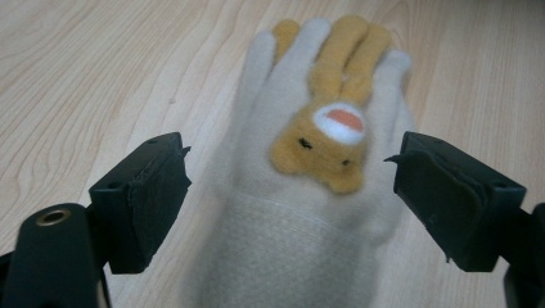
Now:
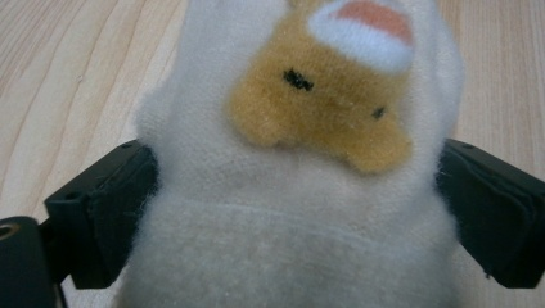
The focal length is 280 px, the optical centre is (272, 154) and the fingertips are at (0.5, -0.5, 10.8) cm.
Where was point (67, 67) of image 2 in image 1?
[163, 91]
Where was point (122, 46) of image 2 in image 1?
[199, 82]
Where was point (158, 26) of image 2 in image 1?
[224, 72]
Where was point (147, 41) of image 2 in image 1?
[216, 81]
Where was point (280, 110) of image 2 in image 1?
[296, 157]
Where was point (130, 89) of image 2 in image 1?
[203, 111]
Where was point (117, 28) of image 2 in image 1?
[197, 69]
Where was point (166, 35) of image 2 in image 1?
[228, 79]
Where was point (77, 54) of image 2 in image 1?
[170, 83]
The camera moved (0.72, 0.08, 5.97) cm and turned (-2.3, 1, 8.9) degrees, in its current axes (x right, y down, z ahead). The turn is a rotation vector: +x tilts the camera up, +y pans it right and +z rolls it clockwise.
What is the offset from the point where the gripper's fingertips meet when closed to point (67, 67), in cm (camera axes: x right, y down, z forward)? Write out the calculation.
Same point in image 1: (163, 91)
Lens distortion: small
Without the rotation = (163, 91) rotated by (2.3, -1, -8.9) degrees = (147, 97)
Parallax in x = 147 - 67 = 80 px
Pixels from centre = 147 - 272 = -125 px
Depth = (focal length * move right - pixels from centre * move ahead) / parallax = (280 * 0.72 - (-125) * 5.97) / 80 = (201.6 - (-746.25)) / 80 = 947.85 / 80 = 11.8 cm
Right of the camera ≈ -8.8 cm
Down from the camera ≈ -3.7 cm
From the fingertips = (right, down, depth) - fingertips = (-8.8, -3.7, 11.8) - (0.5, -0.5, 10.8) = (-9.3, -3.2, 1.0) cm
Would closing now pinch that exact spot? no
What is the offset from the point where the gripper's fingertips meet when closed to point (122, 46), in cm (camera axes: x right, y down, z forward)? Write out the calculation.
Same point in image 1: (199, 82)
Lens distortion: small
Without the rotation = (199, 82) rotated by (2.3, -1, -8.9) degrees = (182, 82)
Parallax in x = 182 - 122 = 60 px
Pixels from centre = 182 - 272 = -90 px
Depth = (focal length * move right - pixels from centre * move ahead) / parallax = (280 * 0.72 - (-90) * 5.97) / 60 = (201.6 - (-537.3)) / 60 = 738.9 / 60 = 12.3 cm
Right of the camera = (x - centre x) * depth / focal length = (122 - 272) * 12.3 / 280 = -6.6 cm
Down from the camera = (y - centre y) * depth / focal length = (46 - 154) * 12.3 / 280 = -4.7 cm
From the fingertips = (right, down, depth) - fingertips = (-6.6, -4.7, 12.3) - (0.5, -0.5, 10.8) = (-7.1, -4.2, 1.5) cm
Would closing now pinch that exact spot? no
